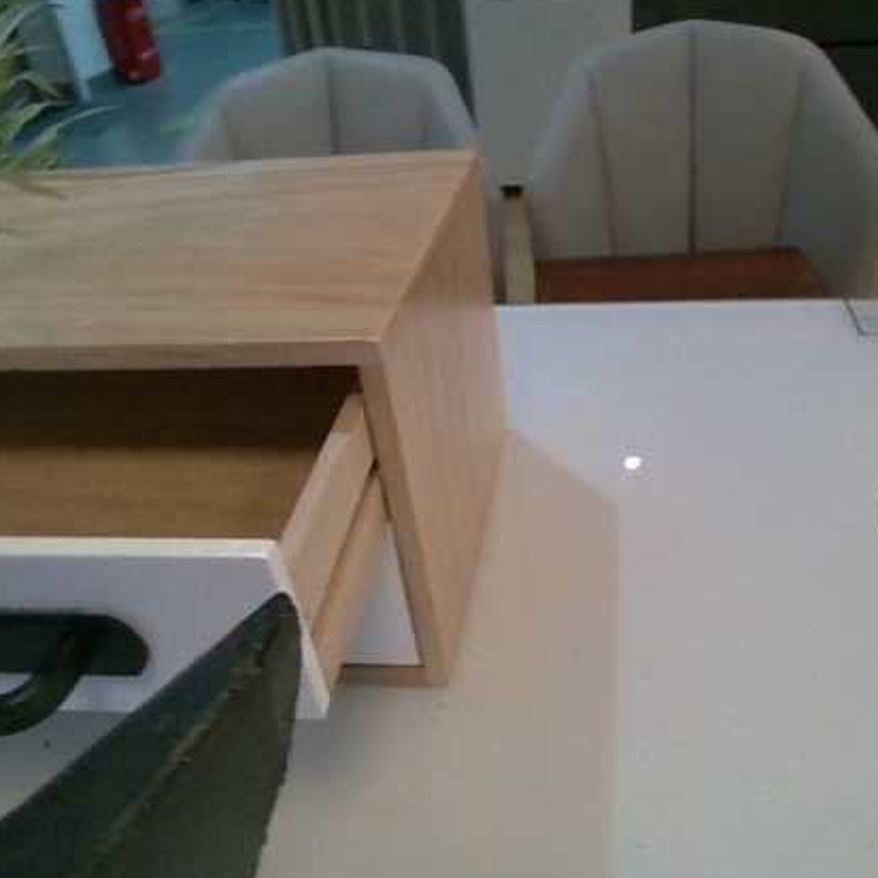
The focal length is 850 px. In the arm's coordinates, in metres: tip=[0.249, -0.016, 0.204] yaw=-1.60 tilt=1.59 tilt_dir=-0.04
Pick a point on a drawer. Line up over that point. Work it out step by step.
Drawer: pixel (90, 579)
Going straight down, the gripper lands: below the image
Gap right in the image ≈ -0.154 m
Gap up in the image ≈ 0.134 m
Image right, in the arm's axes = (cos(yaw), sin(yaw)) = (cos(-1.60), sin(-1.60)) = (-0.029, -1.000)
Image up, in the arm's axes = (-sin(yaw), cos(yaw)) = (1.000, -0.029)
Move = gap right × image right + gap up × image up = -0.154 × (-0.029, -1.000) + 0.134 × (1.000, -0.029) = (0.138, 0.150) m
Goal = tip + move = (0.249, -0.016) + (0.138, 0.150) = (0.387, 0.134) m
Length of the move = √(0.138² + 0.150²) = 0.204 m
Lined up before moving (within 0.02 m)? 0.204 ≥ 0.02, so no
